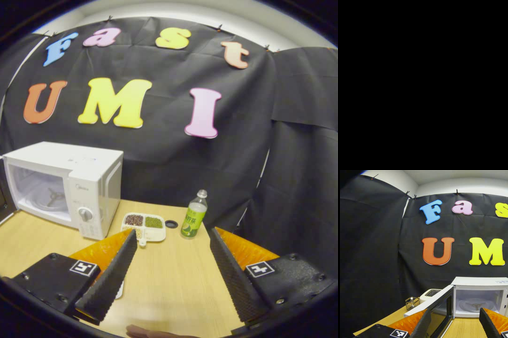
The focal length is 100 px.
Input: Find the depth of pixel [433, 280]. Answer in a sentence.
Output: Pixel [433, 280] lies at roughly 34.2 inches from the camera.
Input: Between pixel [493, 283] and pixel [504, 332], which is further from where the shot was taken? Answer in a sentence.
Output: Between pixel [504, 332] and pixel [493, 283], the object deeper in the scene is pixel [493, 283].
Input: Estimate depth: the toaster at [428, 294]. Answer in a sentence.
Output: In camera coordinates, the toaster at [428, 294] has a depth of 20.2 inches.
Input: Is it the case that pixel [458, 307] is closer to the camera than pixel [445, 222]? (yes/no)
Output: yes
